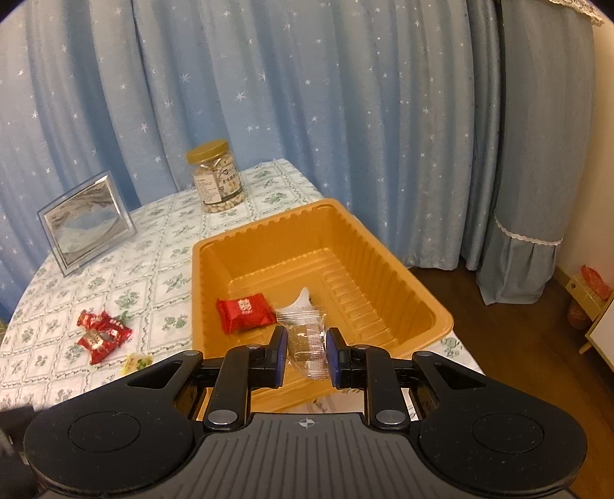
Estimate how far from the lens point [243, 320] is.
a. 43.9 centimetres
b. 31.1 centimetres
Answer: b
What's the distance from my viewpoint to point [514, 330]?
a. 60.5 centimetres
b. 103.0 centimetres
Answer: b
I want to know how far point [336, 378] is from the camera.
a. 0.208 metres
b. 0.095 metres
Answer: b
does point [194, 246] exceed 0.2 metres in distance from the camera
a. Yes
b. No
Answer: a
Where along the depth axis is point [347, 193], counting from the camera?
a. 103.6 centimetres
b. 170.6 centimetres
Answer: a
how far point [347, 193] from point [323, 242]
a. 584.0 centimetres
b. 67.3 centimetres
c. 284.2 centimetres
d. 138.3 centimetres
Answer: b
